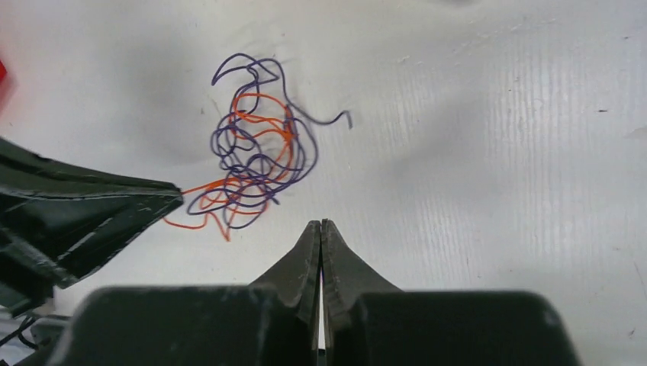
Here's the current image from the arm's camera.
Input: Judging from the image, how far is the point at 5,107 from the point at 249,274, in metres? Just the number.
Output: 0.378
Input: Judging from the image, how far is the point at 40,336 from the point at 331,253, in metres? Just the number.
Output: 0.642
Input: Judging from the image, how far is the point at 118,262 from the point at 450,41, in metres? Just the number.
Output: 0.421
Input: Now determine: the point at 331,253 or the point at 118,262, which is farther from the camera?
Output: point at 118,262
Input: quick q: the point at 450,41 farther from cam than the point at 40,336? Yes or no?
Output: No
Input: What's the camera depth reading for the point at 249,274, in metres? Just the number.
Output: 0.319
